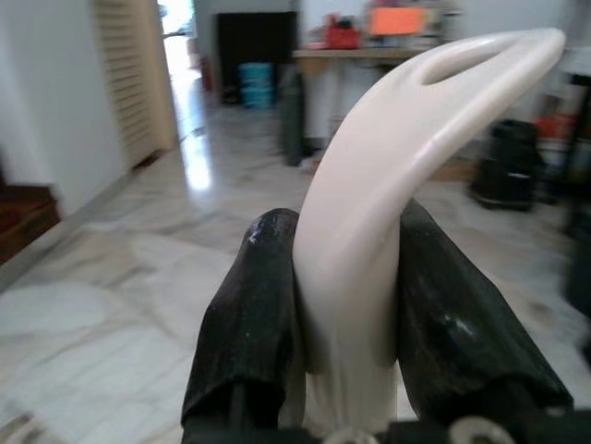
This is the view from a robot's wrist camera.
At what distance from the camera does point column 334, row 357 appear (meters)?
0.070 m.

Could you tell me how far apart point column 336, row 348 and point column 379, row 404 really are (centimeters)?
They're about 2.2 cm apart.

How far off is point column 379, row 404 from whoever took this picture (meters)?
Somewhere near 0.080 m.

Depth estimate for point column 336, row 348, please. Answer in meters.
Around 0.069 m.

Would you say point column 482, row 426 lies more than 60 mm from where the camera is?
Yes.

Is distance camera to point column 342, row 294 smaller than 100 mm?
Yes.

